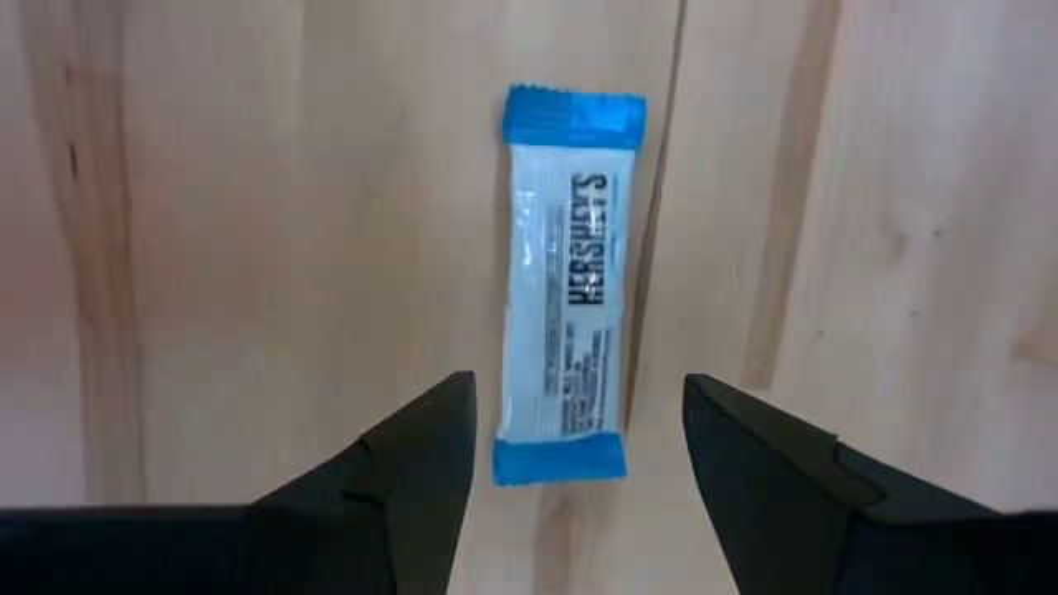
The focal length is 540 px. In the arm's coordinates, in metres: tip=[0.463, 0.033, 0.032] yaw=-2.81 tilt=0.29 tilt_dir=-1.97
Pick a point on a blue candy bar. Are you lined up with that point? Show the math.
Blue candy bar: pixel (567, 285)
Going straight down, the gripper lands at: (557, 368)
Error right in the picture ≈ 0.003 m
Error up in the picture ≈ 0.020 m
Picture right, in the arm's axes = (cos(yaw), sin(yaw)) = (cos(-2.81), sin(-2.81)) = (-0.946, -0.326)
Picture up, in the arm's axes = (-sin(yaw), cos(yaw)) = (0.326, -0.946)
Move = error right × picture right + error up × picture up = 0.003 × (-0.946, -0.326) + 0.020 × (0.326, -0.946) = (0.004, -0.020) m
Target = tip + move = (0.463, 0.033) + (0.004, -0.020) = (0.467, 0.013) m
Distance to move = √(0.004² + (-0.020)²) = 0.02040 m
Lined up (within 0.02 m)? 0.02040 ≥ 0.02, so no
